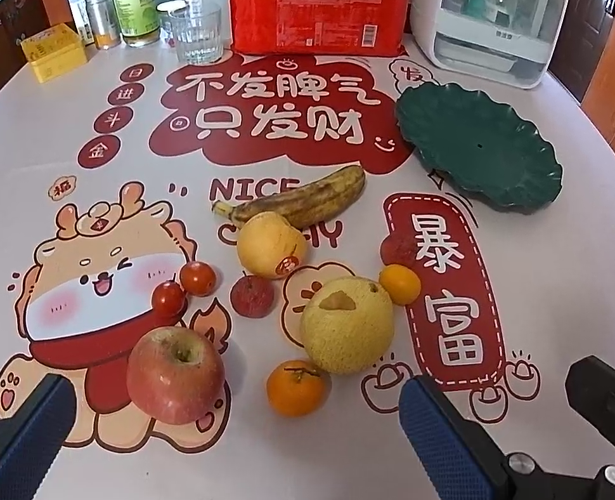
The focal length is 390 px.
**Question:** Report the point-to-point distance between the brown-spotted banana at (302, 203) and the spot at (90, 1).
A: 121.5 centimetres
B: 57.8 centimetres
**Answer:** B

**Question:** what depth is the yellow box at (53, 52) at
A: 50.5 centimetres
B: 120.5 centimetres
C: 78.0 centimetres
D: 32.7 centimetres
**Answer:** A

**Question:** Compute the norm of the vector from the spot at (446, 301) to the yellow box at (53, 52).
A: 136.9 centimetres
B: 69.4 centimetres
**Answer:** B

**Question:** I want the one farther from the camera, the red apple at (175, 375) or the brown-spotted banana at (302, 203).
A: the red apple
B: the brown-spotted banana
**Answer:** B

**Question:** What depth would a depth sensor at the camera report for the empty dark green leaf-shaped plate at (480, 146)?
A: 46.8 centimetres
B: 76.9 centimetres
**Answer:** A

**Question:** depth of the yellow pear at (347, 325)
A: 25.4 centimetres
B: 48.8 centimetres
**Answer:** A

